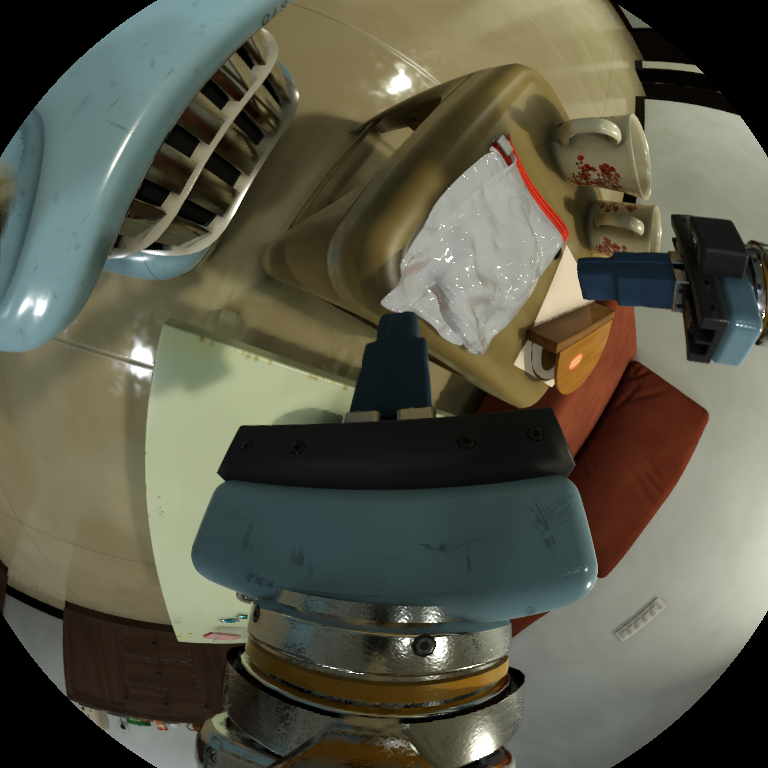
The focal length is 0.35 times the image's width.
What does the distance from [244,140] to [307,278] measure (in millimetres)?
232

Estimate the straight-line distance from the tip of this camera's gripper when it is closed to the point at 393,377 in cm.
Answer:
5.8

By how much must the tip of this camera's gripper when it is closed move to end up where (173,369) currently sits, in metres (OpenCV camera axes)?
(-0.203, 0.015, 0.044)

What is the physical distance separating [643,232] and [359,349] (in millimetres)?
638

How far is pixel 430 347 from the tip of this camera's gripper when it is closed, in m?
0.086

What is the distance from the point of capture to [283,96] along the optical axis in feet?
0.676

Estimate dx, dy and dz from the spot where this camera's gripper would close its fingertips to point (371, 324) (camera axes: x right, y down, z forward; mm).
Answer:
(-34, -86, 360)

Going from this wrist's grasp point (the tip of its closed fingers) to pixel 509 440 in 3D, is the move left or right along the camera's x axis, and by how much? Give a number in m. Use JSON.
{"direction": "right", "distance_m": 0.020}

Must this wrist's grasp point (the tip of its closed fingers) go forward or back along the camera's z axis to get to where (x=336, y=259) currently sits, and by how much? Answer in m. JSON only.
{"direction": "forward", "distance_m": 0.038}

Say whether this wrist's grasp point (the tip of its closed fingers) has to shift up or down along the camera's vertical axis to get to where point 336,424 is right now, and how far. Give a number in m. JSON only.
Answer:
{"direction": "down", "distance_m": 0.040}

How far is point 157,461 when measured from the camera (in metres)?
0.219

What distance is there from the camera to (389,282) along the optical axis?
0.561 feet

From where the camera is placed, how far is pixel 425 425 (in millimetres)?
67

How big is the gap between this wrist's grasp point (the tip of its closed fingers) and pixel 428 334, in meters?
0.064

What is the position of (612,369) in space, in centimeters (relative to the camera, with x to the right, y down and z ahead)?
(83.1, -5.3, 72.9)

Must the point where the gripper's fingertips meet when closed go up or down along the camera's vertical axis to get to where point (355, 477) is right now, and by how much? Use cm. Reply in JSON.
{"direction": "down", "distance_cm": 5.0}

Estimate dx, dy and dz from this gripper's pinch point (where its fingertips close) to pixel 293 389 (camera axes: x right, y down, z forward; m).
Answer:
(-0.102, 0.034, 0.113)

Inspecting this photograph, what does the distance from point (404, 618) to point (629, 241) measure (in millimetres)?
382

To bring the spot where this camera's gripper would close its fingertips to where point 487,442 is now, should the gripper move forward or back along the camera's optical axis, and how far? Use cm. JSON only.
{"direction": "back", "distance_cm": 9.2}

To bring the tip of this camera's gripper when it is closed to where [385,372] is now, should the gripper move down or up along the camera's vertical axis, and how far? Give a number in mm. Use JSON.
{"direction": "down", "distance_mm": 24}
